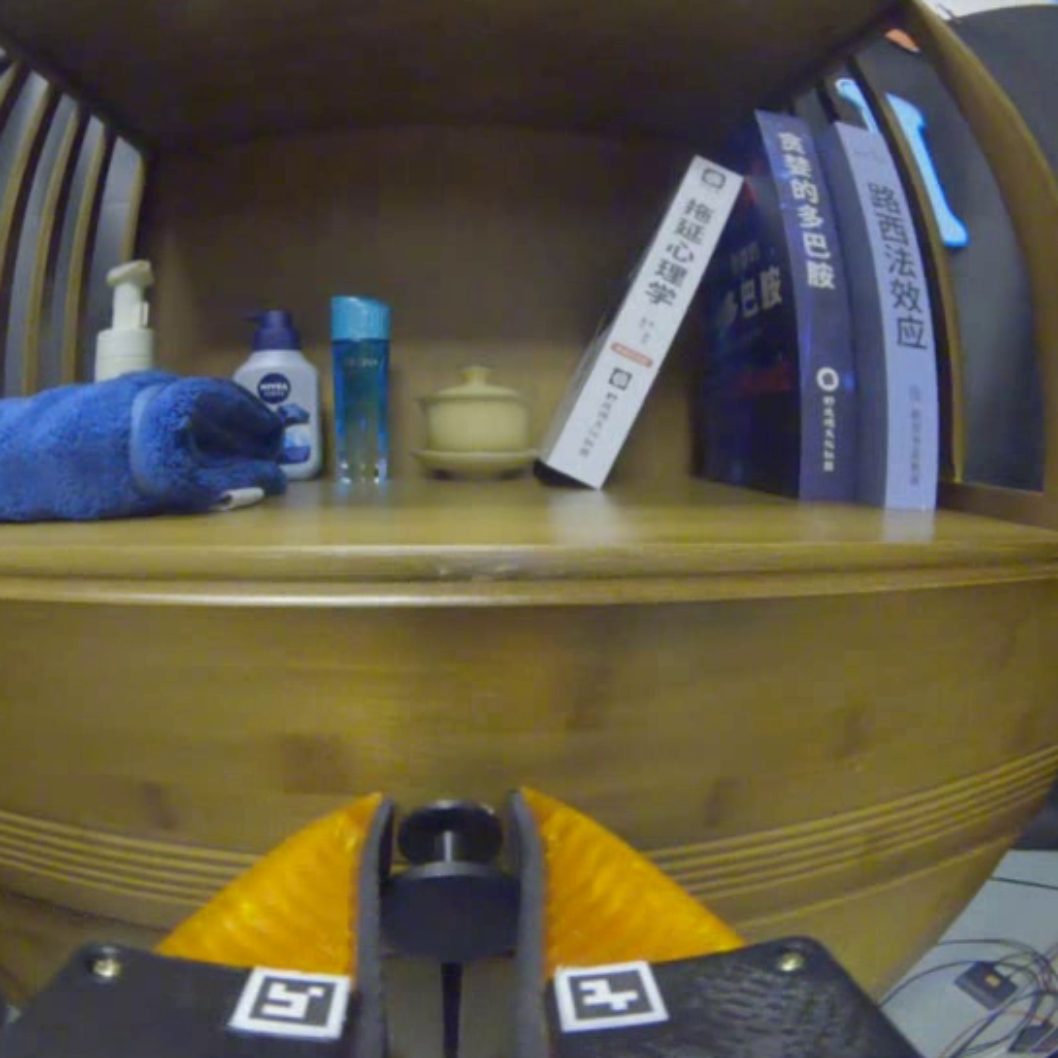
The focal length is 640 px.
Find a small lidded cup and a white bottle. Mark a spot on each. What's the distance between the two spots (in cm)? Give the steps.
Small lidded cup: at (474, 420), depth ≈ 39.4 cm
White bottle: at (280, 387), depth ≈ 41.9 cm
Gap in the image plane ≈ 14.0 cm
Depth gap = 41.9 − 39.4 = 2.5 cm
Straight-line distance = √(gap in the image plane² + depth gap²) = √(14.0² + 2.5²) = 14.2 cm
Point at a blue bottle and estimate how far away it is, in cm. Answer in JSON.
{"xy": [360, 387], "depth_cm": 41.3}
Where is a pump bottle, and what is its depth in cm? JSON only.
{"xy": [127, 329], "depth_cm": 37.1}
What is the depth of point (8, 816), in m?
0.16
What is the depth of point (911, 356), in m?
0.24
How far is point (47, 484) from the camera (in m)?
0.20
